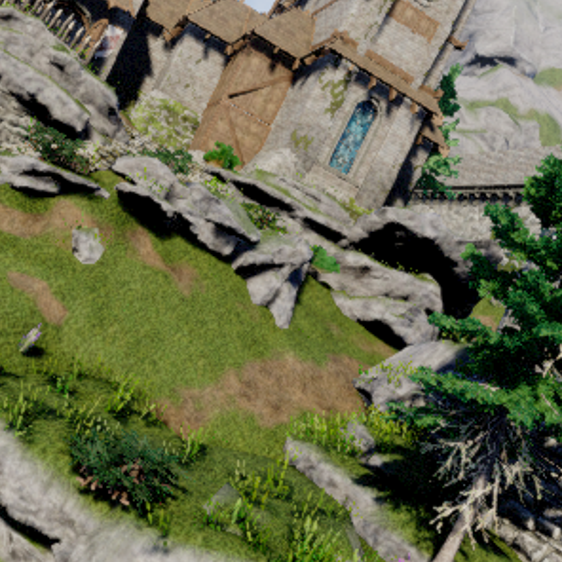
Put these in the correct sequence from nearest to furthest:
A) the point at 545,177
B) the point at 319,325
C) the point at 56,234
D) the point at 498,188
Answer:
the point at 545,177
the point at 56,234
the point at 319,325
the point at 498,188

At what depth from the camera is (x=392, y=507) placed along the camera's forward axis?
1430 cm

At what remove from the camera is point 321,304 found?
24949mm

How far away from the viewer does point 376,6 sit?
30.7 metres

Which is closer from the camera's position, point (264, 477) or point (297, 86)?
point (264, 477)

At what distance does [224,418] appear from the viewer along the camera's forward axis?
1637 centimetres

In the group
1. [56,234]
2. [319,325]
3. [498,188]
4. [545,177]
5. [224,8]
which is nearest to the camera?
[545,177]

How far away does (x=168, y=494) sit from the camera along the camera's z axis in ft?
35.0

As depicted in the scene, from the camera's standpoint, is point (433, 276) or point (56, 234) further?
point (433, 276)

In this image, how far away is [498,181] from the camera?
4222 cm

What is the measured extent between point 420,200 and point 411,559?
1516 inches

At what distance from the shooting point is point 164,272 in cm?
1899

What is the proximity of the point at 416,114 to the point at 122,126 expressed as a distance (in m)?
15.0

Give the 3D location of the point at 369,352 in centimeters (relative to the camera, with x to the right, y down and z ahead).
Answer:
(315, 270, 2459)

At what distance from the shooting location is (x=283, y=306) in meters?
21.6

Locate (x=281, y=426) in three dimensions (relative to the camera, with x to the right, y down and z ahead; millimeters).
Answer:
(-101, 4012, 17330)

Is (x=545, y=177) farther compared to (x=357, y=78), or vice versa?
(x=357, y=78)

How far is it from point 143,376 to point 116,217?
18.9 feet

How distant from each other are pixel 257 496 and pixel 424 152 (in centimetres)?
2827

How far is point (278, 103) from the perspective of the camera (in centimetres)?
3244

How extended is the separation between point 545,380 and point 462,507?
273cm

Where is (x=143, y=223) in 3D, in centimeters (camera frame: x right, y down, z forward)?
(-459, -193, 1956)

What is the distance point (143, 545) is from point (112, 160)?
46.7ft
